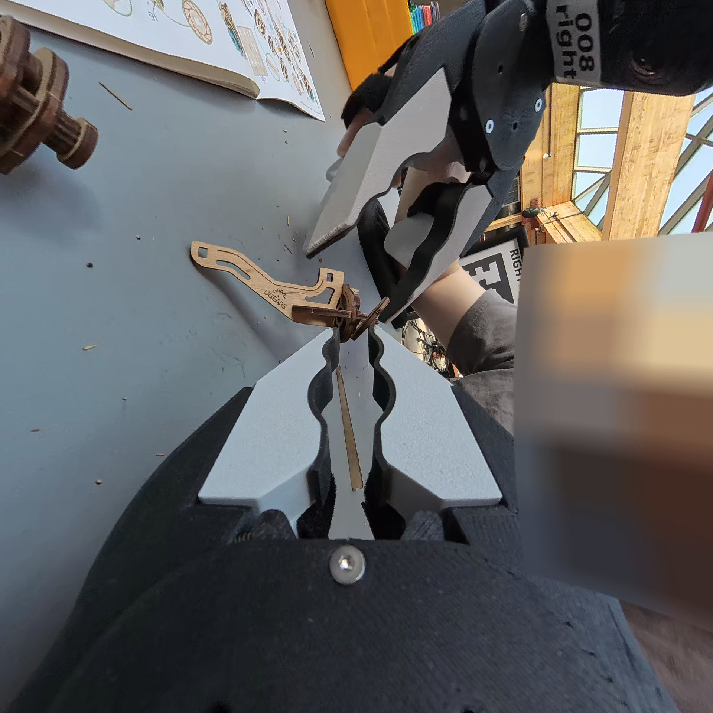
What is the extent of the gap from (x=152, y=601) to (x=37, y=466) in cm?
5.4

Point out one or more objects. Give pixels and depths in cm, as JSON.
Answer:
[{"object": "grey table", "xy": [116, 270], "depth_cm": 9.8}, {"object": "yellow panel", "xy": [370, 34], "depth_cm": 41.4}]

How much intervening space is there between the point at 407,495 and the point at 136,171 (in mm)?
143

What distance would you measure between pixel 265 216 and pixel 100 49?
0.09 metres

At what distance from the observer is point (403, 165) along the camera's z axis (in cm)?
14.7

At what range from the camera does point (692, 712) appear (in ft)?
0.68

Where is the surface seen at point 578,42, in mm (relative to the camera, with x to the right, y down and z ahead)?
(104, -147, 140)

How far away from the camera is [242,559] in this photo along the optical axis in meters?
0.05

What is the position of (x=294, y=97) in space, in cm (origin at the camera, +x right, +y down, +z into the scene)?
(-4.9, -20.6, 23.8)

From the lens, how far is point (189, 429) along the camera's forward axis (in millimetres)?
112

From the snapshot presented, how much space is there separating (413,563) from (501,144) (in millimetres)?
209

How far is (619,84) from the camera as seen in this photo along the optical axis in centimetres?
13.7

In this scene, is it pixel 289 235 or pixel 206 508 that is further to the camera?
pixel 289 235

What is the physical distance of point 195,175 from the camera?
137 mm

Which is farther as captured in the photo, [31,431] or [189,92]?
[189,92]

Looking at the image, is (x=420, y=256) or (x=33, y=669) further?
(x=420, y=256)

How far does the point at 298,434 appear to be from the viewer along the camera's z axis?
0.259 ft

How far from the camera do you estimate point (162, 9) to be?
12.2cm
